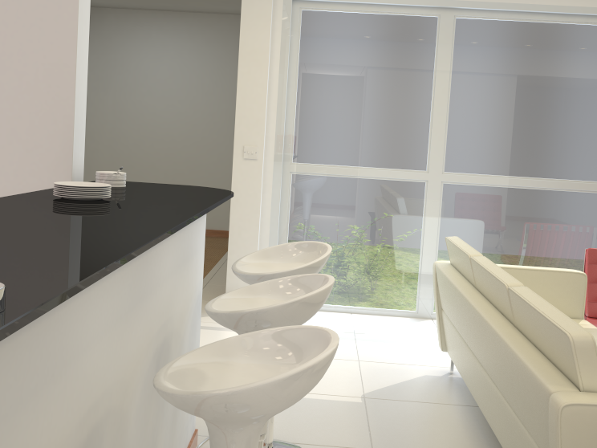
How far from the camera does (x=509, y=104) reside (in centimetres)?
599

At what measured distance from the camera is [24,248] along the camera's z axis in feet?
5.05

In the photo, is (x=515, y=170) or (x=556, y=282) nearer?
(x=556, y=282)

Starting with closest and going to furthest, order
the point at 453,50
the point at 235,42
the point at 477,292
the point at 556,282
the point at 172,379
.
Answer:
the point at 172,379 → the point at 477,292 → the point at 556,282 → the point at 453,50 → the point at 235,42

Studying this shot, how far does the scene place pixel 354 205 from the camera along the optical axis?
6.14m

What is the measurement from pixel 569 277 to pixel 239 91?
296 cm

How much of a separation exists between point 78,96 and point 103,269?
208 centimetres

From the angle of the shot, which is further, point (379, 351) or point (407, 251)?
point (407, 251)

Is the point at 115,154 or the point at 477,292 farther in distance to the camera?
the point at 115,154

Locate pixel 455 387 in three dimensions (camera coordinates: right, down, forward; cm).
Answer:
(98, 102, 450)

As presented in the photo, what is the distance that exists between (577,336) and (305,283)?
0.93 meters

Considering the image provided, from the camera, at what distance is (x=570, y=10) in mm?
5819

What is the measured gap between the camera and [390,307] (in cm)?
623

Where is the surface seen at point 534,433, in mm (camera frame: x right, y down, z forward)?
(845, 749, 2593)

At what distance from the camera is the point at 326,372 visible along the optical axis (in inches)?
182

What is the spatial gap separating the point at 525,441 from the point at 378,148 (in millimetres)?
3634

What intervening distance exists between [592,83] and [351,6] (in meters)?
2.12

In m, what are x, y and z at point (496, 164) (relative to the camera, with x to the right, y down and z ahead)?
(1.68, -0.50, 6.06)

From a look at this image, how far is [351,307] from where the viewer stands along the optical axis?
20.5 ft

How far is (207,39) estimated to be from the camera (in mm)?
9986

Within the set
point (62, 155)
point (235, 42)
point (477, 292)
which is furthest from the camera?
point (235, 42)

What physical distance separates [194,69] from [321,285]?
26.4 ft

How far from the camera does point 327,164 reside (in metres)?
6.11
